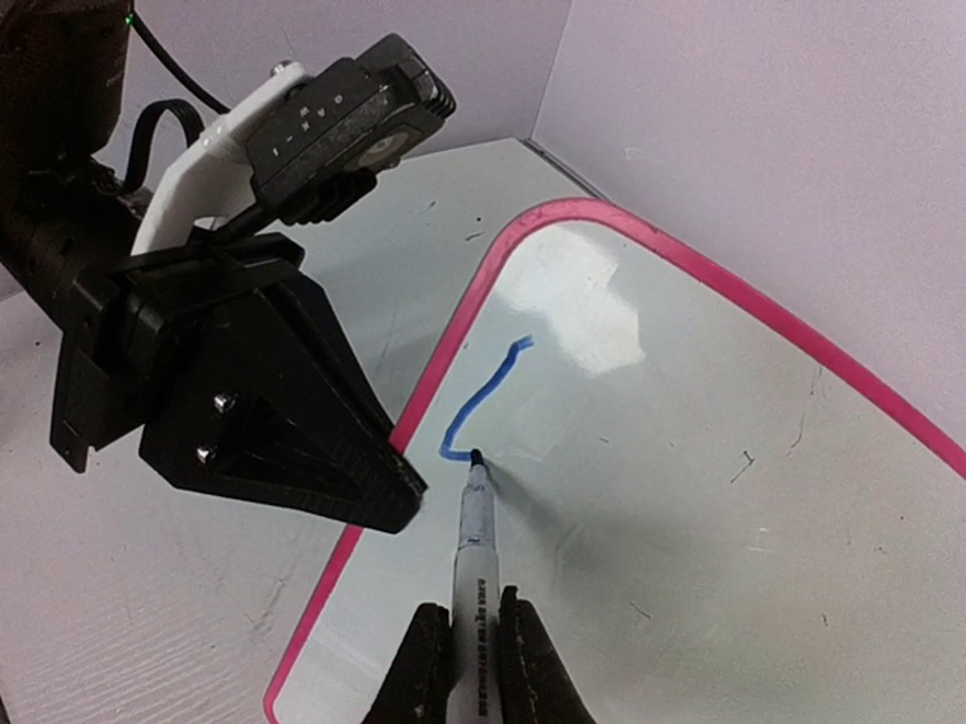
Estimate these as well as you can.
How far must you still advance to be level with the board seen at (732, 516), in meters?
0.025
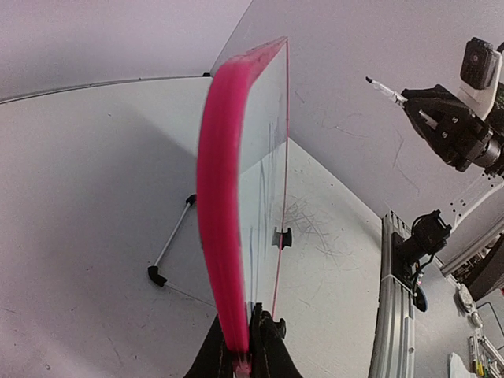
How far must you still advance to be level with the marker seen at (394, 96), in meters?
0.177
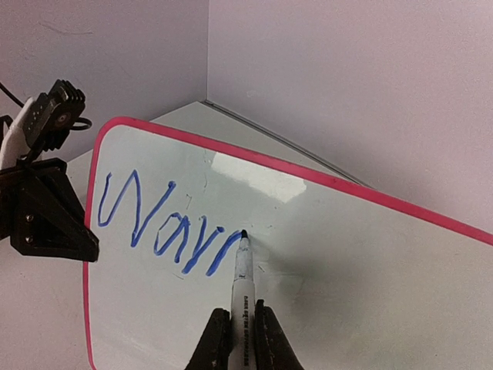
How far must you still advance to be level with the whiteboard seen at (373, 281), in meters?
0.026
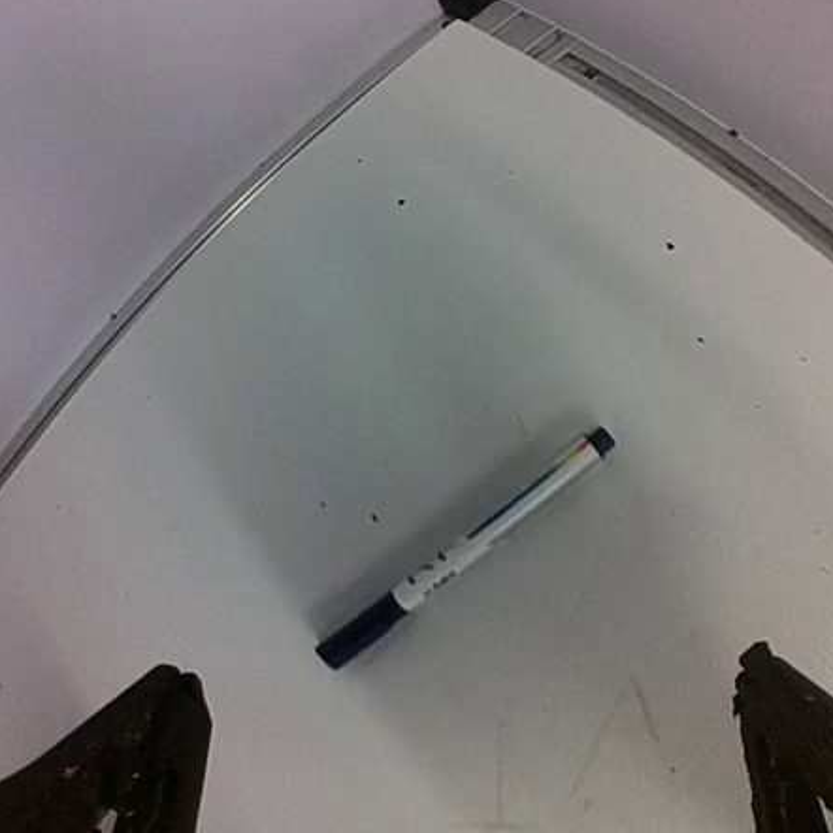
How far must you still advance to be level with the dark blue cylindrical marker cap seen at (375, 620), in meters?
0.108
